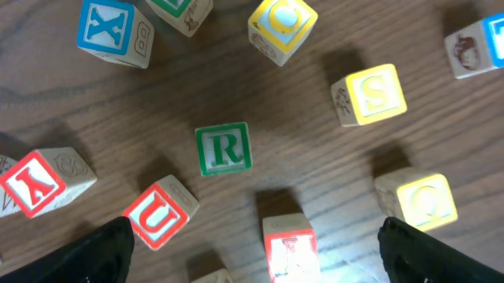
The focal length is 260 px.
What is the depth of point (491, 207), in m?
0.180
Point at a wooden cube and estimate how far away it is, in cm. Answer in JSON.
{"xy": [116, 30], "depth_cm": 14.6}
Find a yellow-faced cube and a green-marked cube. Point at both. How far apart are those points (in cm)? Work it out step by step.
Yellow-faced cube: at (366, 93), depth ≈ 14.7 cm
Green-marked cube: at (224, 152), depth ≈ 14.8 cm
Gap across the image ≈ 8.8 cm
Depth gap = 14.8 − 14.7 = 0.1 cm
Total distance = √(gap across the image² + depth gap²) = √(8.8² + 0.1²) = 8.8 cm
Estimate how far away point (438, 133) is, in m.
0.178
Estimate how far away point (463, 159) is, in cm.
17.9
